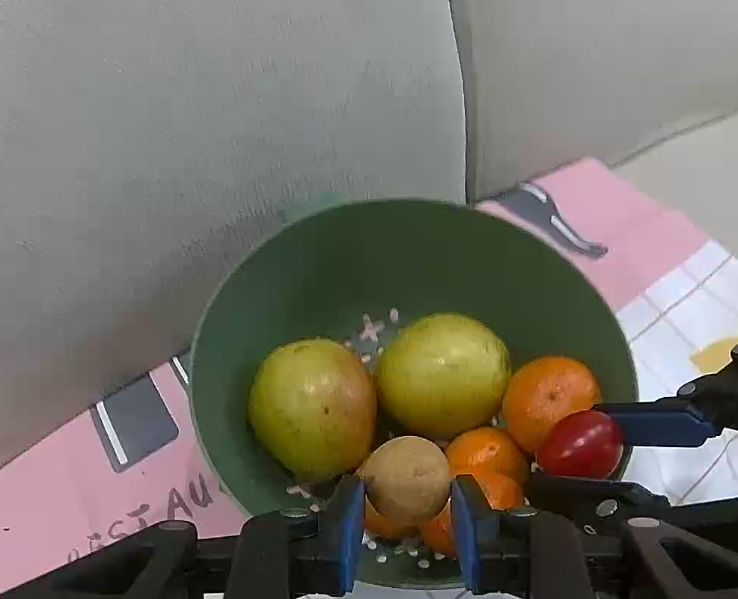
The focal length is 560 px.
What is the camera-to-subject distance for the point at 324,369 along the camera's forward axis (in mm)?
249

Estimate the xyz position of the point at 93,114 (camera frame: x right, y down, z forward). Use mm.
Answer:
(-137, -94, 241)

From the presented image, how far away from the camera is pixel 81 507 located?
25.2 cm

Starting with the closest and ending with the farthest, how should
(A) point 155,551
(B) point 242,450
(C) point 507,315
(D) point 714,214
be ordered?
(A) point 155,551 < (B) point 242,450 < (C) point 507,315 < (D) point 714,214

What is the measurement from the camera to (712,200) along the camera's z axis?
449 millimetres

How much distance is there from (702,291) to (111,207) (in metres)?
0.383

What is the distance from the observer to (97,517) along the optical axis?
9.74 inches

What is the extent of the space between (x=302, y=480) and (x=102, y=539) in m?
0.110

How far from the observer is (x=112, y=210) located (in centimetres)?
26.4

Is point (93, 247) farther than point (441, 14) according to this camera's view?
No

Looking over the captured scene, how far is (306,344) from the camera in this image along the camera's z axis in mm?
261

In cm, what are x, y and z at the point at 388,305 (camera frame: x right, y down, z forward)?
(1.2, 0.3, 32.6)

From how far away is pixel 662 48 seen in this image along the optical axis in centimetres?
45.6

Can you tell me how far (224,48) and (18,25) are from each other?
0.364 feet

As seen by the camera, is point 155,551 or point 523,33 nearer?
point 155,551

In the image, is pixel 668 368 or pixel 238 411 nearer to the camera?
pixel 238 411

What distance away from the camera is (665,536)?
80 millimetres

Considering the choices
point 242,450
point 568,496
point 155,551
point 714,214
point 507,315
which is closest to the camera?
point 155,551

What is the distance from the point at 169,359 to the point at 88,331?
56mm

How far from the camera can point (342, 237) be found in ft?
0.954

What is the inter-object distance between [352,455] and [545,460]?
0.092m

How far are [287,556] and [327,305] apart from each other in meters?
0.228

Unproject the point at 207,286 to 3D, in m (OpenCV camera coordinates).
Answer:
(-0.093, -0.009, 0.314)
